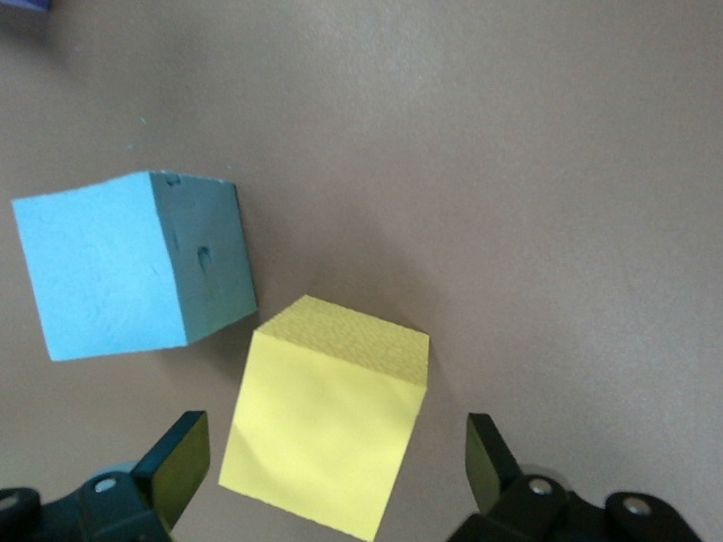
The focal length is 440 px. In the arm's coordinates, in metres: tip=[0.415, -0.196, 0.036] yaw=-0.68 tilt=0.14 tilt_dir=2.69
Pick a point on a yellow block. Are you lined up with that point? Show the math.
Yellow block: pixel (328, 435)
Going straight down, the gripper lands at: (337, 441)
Offset right in the image: about 0.001 m
Offset up in the image: about 0.012 m
Image right, in the arm's axes = (cos(yaw), sin(yaw)) = (cos(-0.68), sin(-0.68)) = (0.778, -0.629)
Image up, in the arm's axes = (-sin(yaw), cos(yaw)) = (0.629, 0.778)
Move = offset right * image right + offset up * image up = 0.001 * (0.778, -0.629) + 0.012 * (0.629, 0.778) = (0.008, 0.009) m
Target = tip + move = (0.415, -0.196) + (0.008, 0.009) = (0.423, -0.187) m
Distance to move = sqrt(0.008^2 + 0.009^2) = 0.012 m
Lined up (within 0.02 m)? 0.012 < 0.02, so yes
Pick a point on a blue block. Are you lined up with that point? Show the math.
Blue block: pixel (130, 265)
Going straight down, the gripper lands at: (337, 441)
Offset right in the image: about -0.068 m
Offset up in the image: about 0.068 m
Image right, in the arm's axes = (cos(yaw), sin(yaw)) = (cos(-0.68), sin(-0.68)) = (0.778, -0.629)
Image up, in the arm's axes = (-sin(yaw), cos(yaw)) = (0.629, 0.778)
Move = offset right * image right + offset up * image up = -0.068 * (0.778, -0.629) + 0.068 * (0.629, 0.778) = (-0.010, 0.096) m
Target = tip + move = (0.415, -0.196) + (-0.010, 0.096) = (0.405, -0.100) m
Distance to move = sqrt((-0.010)^2 + 0.096^2) = 0.097 m
Lined up (within 0.02 m)? 0.097 >= 0.02, so no
